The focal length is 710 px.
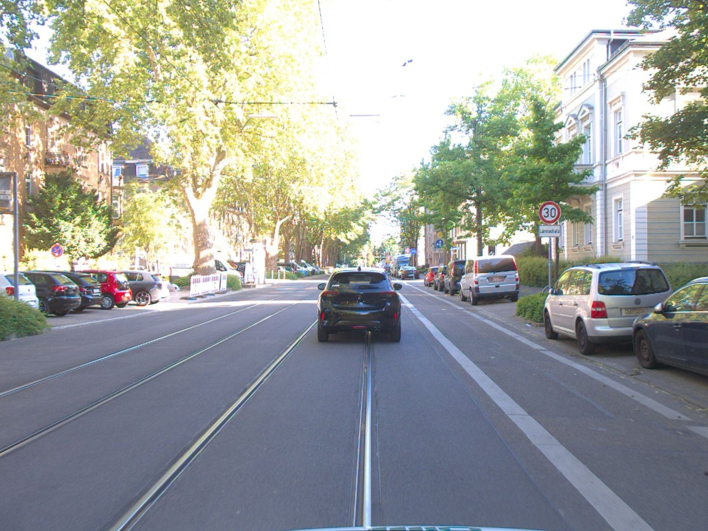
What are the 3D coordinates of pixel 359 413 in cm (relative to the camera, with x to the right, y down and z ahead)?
(5, 149, 755)

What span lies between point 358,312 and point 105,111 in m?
32.0

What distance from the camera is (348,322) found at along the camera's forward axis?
530 inches

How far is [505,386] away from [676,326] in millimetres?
2883

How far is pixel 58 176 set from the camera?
158 feet

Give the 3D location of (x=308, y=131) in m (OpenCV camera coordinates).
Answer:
(-3.13, -8.80, 49.29)

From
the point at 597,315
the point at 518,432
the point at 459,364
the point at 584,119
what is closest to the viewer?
the point at 518,432

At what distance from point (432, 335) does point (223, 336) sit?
15.4ft

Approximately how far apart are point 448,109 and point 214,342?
910 inches

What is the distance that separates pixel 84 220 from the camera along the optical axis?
4656 centimetres

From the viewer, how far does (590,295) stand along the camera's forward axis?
13356 millimetres

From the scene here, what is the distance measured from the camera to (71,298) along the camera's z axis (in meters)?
23.6

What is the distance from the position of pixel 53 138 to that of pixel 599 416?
5126 cm

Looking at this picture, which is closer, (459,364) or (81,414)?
(81,414)

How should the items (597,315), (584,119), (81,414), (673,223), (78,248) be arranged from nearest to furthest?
(81,414), (597,315), (673,223), (584,119), (78,248)

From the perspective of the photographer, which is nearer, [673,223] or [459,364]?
[459,364]

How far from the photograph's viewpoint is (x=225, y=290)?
4399cm

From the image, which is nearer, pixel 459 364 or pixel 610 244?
pixel 459 364

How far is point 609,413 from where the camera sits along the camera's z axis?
7826 mm

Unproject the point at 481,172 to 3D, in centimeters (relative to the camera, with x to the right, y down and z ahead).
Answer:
(608, -421, 3371)

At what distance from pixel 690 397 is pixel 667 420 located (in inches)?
67.2

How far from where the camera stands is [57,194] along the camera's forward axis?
151ft

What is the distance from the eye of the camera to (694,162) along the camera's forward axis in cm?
2498
